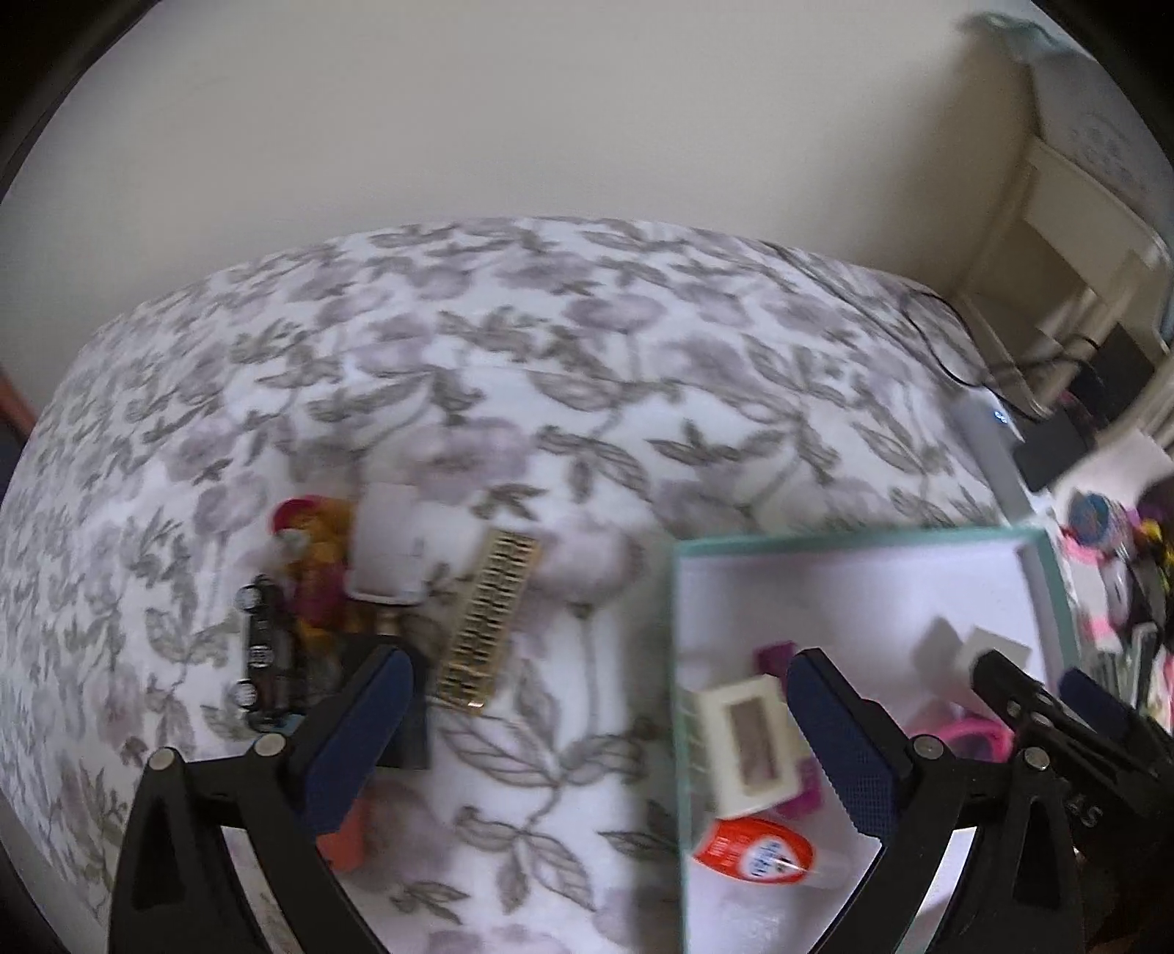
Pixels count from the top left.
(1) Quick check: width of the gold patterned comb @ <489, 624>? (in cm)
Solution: 2.1 cm
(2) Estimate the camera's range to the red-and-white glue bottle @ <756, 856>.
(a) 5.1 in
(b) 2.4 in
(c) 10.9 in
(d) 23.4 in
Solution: a
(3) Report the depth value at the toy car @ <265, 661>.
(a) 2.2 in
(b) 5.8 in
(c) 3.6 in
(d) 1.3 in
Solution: b
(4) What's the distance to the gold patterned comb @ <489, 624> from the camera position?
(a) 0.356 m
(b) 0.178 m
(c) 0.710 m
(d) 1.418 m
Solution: b
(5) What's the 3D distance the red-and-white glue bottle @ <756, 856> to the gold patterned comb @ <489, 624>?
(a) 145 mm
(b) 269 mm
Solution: a
